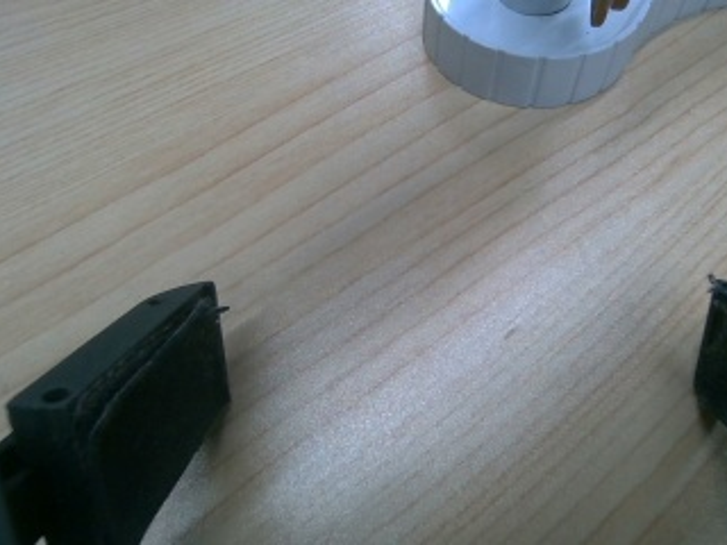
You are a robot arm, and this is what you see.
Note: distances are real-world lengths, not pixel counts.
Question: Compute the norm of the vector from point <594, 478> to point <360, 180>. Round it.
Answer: 8 centimetres

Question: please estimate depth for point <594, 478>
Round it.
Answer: 8 centimetres

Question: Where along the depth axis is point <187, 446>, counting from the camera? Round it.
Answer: 8 centimetres

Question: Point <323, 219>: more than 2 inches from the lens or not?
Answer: yes

